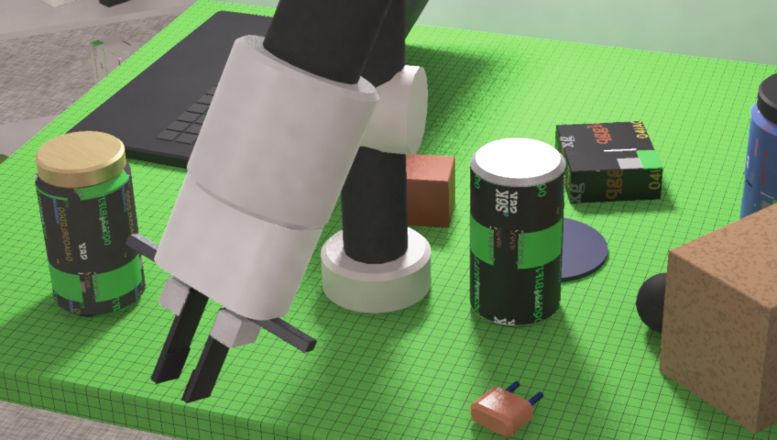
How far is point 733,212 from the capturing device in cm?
120.2

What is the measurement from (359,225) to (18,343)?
0.258 metres

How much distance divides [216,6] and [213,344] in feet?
3.087

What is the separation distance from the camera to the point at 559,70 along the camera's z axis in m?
1.445

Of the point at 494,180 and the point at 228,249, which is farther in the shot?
the point at 494,180

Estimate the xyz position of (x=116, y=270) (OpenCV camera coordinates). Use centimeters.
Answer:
(-19.5, 3.7, 107.5)

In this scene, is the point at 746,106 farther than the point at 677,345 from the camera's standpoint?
Yes

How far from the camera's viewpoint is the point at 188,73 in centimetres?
143.1

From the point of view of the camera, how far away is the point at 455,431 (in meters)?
0.968

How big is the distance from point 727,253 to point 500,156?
0.560 ft

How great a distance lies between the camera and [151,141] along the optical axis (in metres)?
1.309

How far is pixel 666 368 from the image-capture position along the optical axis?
1.010 meters

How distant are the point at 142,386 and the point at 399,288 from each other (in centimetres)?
19.5

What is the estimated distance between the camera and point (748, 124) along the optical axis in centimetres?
133.5

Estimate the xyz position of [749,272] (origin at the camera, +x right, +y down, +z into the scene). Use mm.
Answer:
(228, 33, 944)

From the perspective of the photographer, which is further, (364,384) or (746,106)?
(746,106)

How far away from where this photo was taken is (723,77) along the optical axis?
142.1 cm

